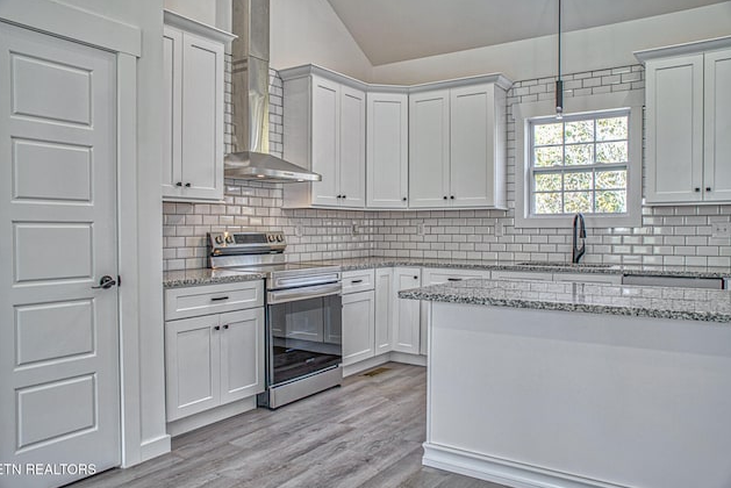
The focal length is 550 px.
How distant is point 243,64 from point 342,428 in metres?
2.70

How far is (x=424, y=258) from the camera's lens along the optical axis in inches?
219

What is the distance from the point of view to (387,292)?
4.97 meters

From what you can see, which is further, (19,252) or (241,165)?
(241,165)

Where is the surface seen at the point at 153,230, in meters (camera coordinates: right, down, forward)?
(-1.13, -0.07, 2.95)

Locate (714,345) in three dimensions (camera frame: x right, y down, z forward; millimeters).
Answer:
(1363, 398, 2165)

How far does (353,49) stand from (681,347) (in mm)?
4477

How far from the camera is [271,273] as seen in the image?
370 cm

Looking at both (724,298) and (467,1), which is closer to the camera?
(724,298)

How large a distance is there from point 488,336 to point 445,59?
3.72 m

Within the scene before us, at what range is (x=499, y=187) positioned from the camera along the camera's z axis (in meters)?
5.01

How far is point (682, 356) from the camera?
221 cm

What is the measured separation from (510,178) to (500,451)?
3.11m

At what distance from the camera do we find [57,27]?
8.30ft

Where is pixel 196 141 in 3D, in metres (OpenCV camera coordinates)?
(-1.10, -0.67, 3.60)

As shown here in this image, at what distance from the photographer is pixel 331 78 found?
4.81m

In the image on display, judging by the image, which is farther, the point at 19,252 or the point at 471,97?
the point at 471,97

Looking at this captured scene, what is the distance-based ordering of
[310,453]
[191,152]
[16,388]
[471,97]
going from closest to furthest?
[16,388]
[310,453]
[191,152]
[471,97]

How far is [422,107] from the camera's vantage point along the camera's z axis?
17.1 ft

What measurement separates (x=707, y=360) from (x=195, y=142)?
3.04 m

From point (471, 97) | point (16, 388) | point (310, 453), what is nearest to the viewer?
point (16, 388)

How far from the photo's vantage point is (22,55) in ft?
8.01

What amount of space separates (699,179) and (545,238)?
1.32 meters
